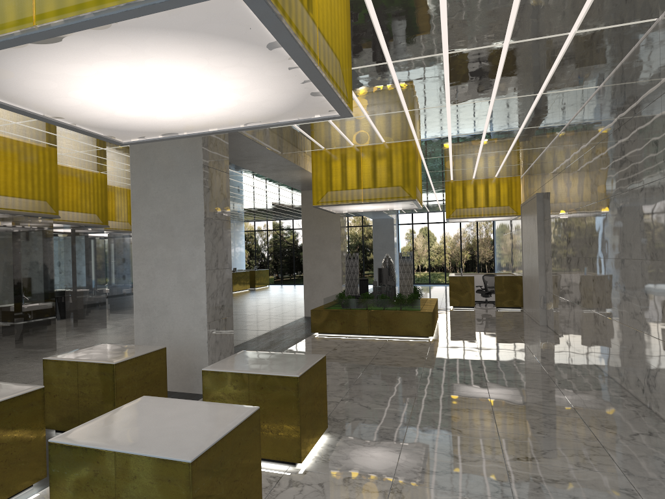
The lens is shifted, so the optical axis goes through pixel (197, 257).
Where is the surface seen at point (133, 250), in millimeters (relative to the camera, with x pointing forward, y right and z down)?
(11182, -1298, -151)

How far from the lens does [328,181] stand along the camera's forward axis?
1734 cm

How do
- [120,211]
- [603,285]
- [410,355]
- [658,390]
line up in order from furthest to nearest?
[120,211] → [410,355] → [603,285] → [658,390]

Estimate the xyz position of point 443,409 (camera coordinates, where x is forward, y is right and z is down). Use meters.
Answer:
(9.18, 4.06, 2.50)

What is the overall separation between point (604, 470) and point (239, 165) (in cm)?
1201

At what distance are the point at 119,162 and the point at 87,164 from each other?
1219 mm

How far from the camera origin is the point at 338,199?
56.5ft

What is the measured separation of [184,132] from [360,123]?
8.48m

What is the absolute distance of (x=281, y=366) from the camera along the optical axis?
23.7ft

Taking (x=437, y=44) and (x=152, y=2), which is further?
(x=437, y=44)

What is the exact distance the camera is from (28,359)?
581 inches

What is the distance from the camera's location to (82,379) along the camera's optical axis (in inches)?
314

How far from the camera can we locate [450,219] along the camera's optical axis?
26.6 metres

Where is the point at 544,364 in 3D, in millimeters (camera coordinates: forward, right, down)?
(12596, 7870, 2413)

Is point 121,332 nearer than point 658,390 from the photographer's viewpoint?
No

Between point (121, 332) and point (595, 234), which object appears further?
point (121, 332)

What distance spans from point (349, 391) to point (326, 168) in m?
8.76

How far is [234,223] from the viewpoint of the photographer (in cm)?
4948

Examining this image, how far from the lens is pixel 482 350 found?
14518mm

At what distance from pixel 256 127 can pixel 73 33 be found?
3.17 metres

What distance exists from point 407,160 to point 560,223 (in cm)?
472

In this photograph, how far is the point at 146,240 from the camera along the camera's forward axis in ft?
36.3

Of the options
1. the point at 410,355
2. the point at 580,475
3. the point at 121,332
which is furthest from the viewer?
the point at 121,332
